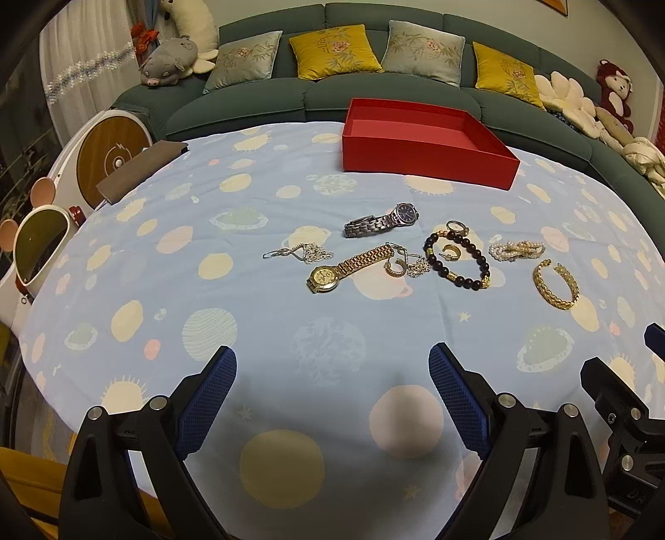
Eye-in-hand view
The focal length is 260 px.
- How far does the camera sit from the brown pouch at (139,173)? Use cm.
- Close to 37.3 cm.
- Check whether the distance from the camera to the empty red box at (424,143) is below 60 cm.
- Yes
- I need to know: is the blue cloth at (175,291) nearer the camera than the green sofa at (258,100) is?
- Yes
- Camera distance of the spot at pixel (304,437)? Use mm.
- Close to 131 mm.
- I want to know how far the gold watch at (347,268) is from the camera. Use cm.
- Somewhere near 20.7 cm.
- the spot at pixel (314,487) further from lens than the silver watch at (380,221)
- No
